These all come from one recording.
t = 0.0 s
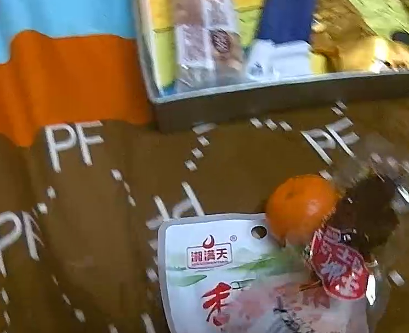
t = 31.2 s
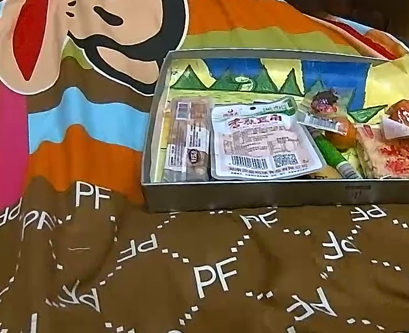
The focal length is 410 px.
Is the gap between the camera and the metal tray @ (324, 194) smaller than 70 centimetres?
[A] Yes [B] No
[A]
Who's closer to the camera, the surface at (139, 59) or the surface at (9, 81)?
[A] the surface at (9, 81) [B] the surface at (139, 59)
[A]
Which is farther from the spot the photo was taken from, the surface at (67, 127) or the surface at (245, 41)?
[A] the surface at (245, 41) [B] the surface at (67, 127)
[A]
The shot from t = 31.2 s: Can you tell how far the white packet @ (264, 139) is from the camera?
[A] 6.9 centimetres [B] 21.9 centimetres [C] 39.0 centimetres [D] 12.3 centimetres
[C]
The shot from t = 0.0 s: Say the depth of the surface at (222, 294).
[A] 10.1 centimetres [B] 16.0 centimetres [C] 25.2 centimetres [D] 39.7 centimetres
[B]
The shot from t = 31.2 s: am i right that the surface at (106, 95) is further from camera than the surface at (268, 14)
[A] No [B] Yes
[A]
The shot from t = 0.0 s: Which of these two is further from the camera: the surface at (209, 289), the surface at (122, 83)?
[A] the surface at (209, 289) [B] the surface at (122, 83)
[B]
